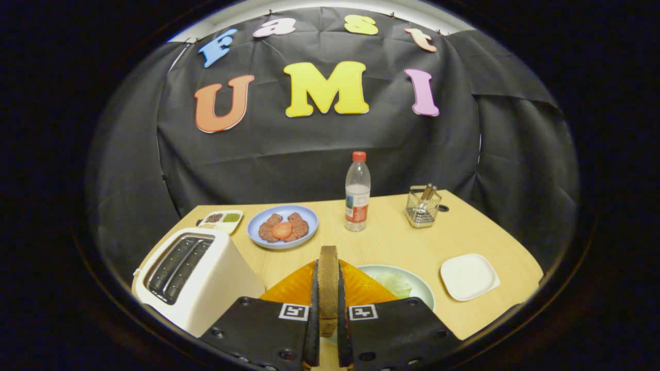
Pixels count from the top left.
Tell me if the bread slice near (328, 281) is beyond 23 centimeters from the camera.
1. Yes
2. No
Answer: 2
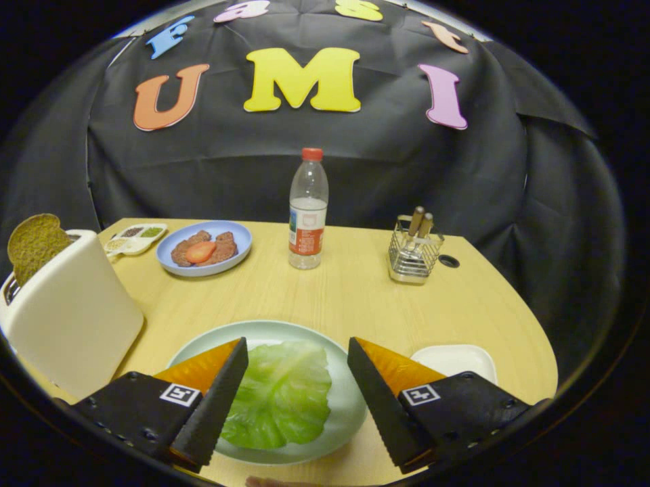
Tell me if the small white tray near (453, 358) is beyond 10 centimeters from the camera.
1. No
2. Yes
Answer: 2
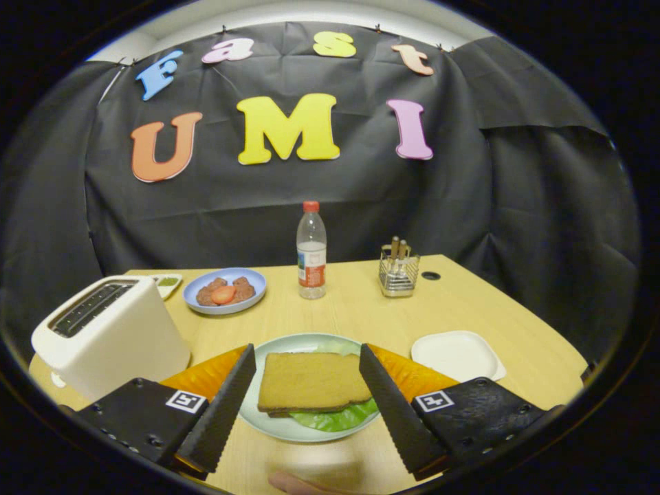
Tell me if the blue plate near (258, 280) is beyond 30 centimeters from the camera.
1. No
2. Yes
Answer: 2
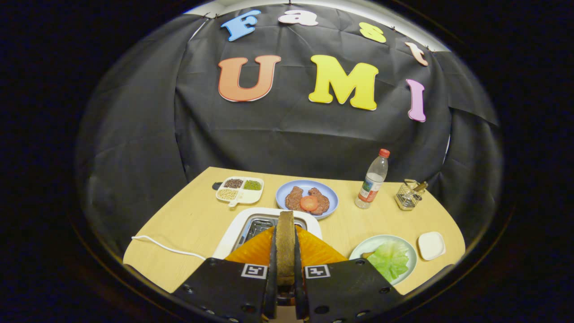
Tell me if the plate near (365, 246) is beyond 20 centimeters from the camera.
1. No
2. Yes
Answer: 2
